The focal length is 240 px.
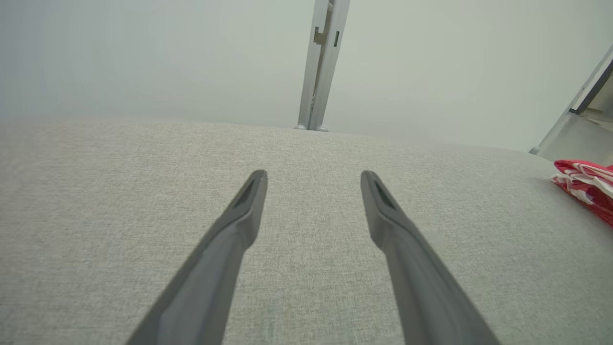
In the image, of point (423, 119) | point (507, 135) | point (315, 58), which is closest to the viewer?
point (315, 58)

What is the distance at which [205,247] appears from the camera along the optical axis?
0.223 ft

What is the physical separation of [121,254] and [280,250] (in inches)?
4.71

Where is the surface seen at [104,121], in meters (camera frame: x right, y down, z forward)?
(-0.294, -0.061, 0.325)

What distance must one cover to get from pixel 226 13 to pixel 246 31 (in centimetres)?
5.4

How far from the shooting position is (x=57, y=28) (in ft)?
1.492

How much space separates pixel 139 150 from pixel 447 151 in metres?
0.477

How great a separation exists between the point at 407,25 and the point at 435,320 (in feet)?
2.335

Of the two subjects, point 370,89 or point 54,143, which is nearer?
point 54,143

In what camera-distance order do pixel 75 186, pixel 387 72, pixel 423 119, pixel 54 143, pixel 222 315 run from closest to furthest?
pixel 222 315 < pixel 75 186 < pixel 54 143 < pixel 387 72 < pixel 423 119

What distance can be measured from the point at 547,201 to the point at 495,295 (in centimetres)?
24.1

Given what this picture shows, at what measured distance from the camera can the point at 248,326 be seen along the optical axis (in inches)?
5.78

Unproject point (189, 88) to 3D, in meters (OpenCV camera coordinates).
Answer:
(-0.297, -0.191, 0.582)

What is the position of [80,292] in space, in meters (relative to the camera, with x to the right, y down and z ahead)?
(-0.151, 0.085, 0.144)

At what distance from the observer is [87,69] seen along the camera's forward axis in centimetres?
51.1

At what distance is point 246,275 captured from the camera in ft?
0.564

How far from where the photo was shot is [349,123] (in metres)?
0.734

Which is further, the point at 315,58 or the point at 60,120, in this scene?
the point at 315,58

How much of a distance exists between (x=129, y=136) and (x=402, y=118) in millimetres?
717

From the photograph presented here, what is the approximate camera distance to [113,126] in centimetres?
31.6

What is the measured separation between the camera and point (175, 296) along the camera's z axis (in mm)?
56

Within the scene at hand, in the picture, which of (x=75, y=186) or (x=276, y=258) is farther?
(x=75, y=186)

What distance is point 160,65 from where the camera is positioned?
53.9cm
